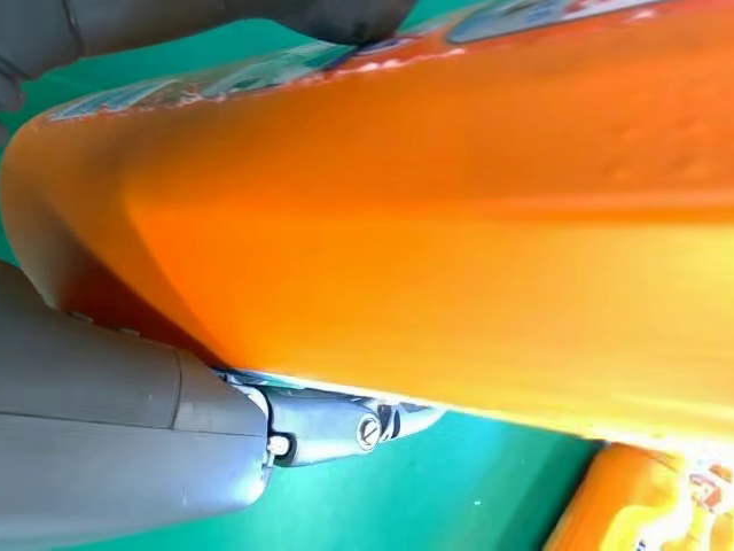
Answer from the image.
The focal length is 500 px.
Which has the larger distance to the camera, the surface at (278, 490) or the surface at (661, 460)?
Answer: surface at (661, 460)
Which has more distance from the camera: the surface at (642, 466) or the surface at (408, 528)?
Answer: surface at (642, 466)
How far is the surface at (661, 460) to the surface at (408, 528)? I need it in cm. Digits only.
Answer: 22.4
How much further away from here is the surface at (607, 468) than the surface at (458, 502)? I need it in cm. Digits only.
Answer: 7.7
